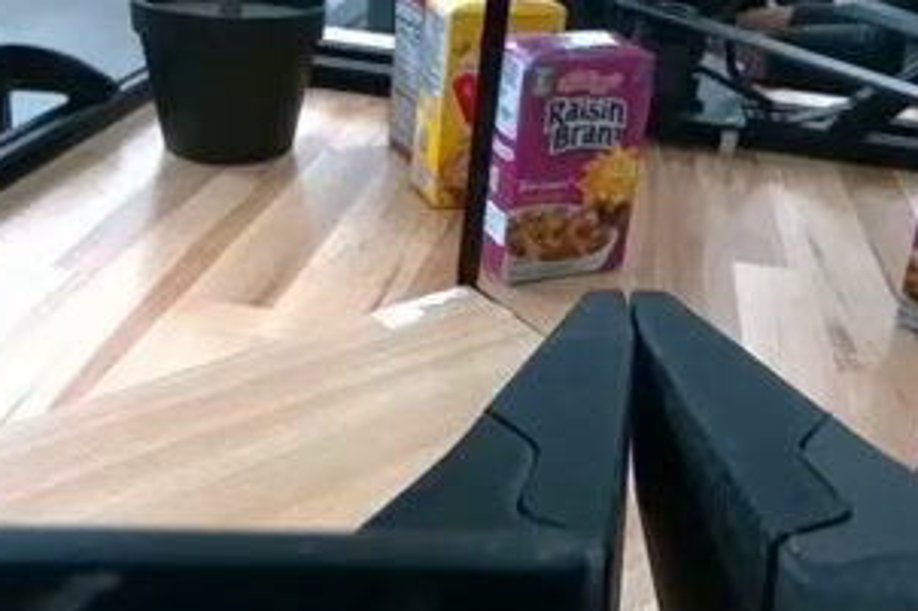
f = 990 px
Operator: Could you tell me how long the pink box located at x=572, y=117 is in the real world?
Robot: 131 mm
Operator: Teleop here, how wide is the pink box located at x=572, y=117 so I can set the jaws?
Robot: 82 mm
